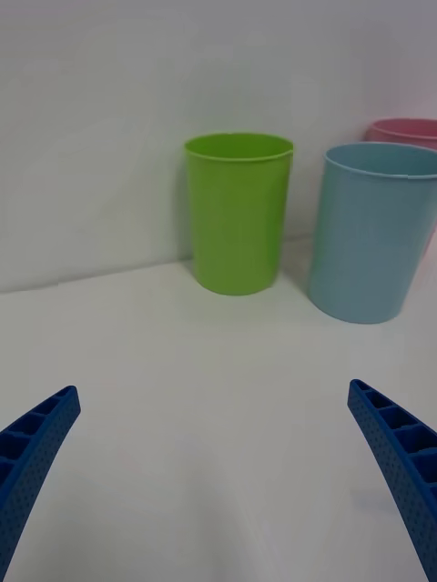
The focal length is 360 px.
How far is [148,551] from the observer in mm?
290

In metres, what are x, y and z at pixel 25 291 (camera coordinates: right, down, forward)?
(-0.333, -0.002, 0.618)

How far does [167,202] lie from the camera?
2.046 feet

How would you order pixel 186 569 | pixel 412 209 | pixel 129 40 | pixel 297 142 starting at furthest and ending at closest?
pixel 297 142, pixel 129 40, pixel 412 209, pixel 186 569

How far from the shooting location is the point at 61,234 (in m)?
0.59

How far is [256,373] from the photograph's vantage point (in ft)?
1.50

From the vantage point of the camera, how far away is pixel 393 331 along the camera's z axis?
0.52 metres

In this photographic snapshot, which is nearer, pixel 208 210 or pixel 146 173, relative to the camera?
pixel 208 210

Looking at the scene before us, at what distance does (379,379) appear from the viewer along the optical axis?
442 millimetres

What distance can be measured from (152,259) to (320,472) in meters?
0.46

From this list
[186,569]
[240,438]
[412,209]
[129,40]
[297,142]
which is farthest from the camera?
[297,142]

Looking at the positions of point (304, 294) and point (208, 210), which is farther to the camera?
point (304, 294)

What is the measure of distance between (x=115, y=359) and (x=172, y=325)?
0.10 metres

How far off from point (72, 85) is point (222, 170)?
0.786ft

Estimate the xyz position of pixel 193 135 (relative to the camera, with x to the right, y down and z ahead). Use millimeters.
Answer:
(-38, -254, 576)

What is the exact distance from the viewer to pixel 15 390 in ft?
1.45

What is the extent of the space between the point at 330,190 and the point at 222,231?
0.16 meters

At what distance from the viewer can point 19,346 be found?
507 millimetres

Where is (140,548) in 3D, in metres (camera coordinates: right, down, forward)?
(-0.063, 0.211, 0.292)

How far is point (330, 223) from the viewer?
0.49 m

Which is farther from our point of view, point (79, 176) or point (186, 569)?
point (79, 176)

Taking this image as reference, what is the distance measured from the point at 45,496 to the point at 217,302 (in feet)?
1.15

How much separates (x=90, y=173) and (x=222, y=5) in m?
0.30
